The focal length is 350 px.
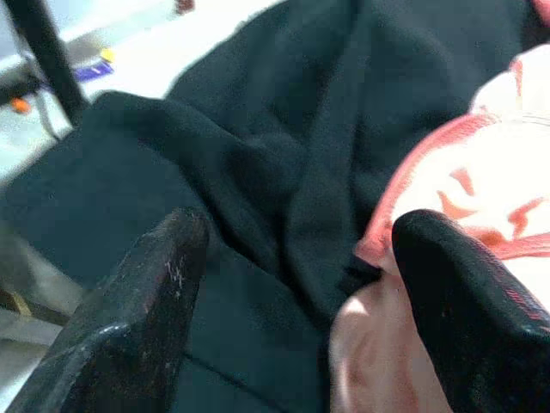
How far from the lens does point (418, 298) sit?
0.088 meters

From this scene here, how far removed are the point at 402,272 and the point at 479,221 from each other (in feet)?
0.128

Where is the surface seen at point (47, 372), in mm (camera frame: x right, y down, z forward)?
(-34, 25, 51)

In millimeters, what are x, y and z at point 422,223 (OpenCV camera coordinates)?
(37, 5, 91)

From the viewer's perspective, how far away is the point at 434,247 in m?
0.081

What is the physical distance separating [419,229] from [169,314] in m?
0.063

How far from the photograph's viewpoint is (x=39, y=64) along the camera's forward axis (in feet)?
1.410

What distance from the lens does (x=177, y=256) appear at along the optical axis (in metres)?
0.074

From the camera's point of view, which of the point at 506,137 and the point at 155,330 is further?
the point at 506,137

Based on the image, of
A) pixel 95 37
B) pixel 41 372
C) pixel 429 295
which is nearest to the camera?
pixel 41 372

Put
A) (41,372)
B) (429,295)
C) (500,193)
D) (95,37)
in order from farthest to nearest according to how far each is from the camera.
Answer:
(95,37)
(500,193)
(429,295)
(41,372)

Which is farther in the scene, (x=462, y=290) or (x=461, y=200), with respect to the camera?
(x=461, y=200)

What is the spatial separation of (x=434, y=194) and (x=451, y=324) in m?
0.065

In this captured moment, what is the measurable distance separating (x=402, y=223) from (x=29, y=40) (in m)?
0.481

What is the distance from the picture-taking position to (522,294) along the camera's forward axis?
0.061m

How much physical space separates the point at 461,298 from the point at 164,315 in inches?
2.28

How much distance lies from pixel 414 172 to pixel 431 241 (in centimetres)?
5.5

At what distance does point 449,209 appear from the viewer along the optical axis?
122 mm

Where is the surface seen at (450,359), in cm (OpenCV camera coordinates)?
(3.5, 3.2, 7.2)

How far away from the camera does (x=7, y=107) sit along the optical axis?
2.847ft

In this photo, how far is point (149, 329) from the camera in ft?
0.196

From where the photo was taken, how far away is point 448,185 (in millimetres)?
128

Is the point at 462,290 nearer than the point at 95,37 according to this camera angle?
Yes
